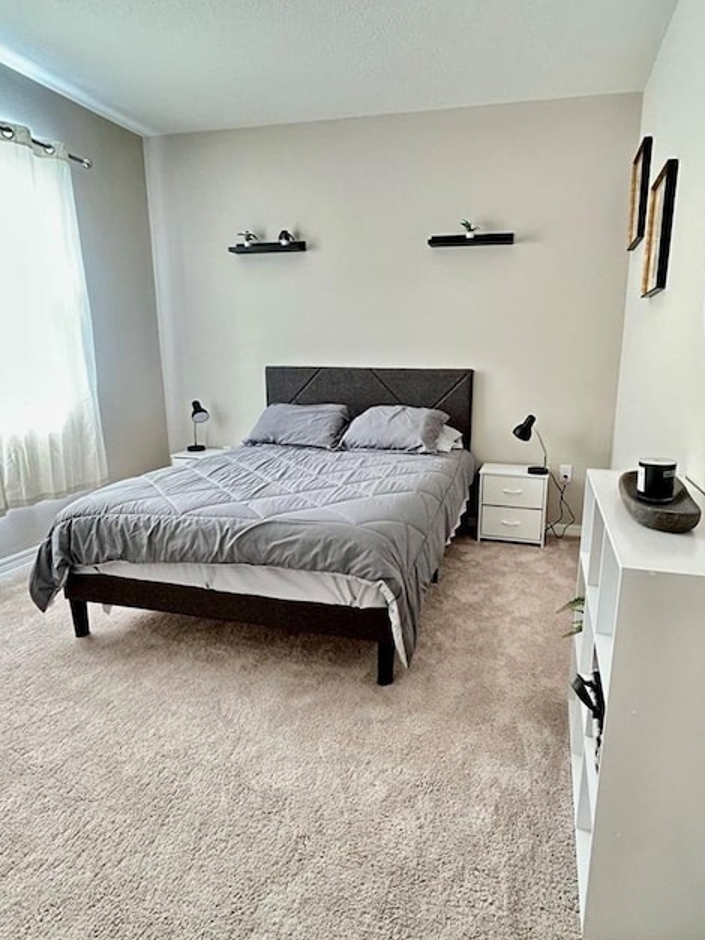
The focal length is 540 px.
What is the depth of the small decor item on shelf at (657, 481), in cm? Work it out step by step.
Edges: (656, 459), (656, 504)
Physical size ≈ 10.5 cm
Apparent size = 504 - 459 = 45 px
Depth = focal length × physical size / apparent size = 540 × 10.5 / 45 = 126.0 cm
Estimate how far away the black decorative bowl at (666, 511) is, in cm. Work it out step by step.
Edges: (620, 496), (701, 510)
Physical size ≈ 18.4 cm
Apparent size = √((701 - 620)² + (510 - 496)²) = 82 px
Depth = focal length × physical size / apparent size = 540 × 18.4 / 82 = 121.2 cm
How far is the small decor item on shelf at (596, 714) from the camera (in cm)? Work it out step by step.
Edges: (578, 673), (597, 768)
Physical size ≈ 24.1 cm
Apparent size = √((597 - 578)² + (768 - 673)²) = 97 px
Depth = focal length × physical size / apparent size = 540 × 24.1 / 97 = 134.2 cm
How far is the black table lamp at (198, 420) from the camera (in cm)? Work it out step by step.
Edges: (199, 401), (194, 453)
Physical size ≈ 39.6 cm
Apparent size = √((199 - 194)² + (453 - 401)²) = 52 px
Depth = focal length × physical size / apparent size = 540 × 39.6 / 52 = 411.2 cm
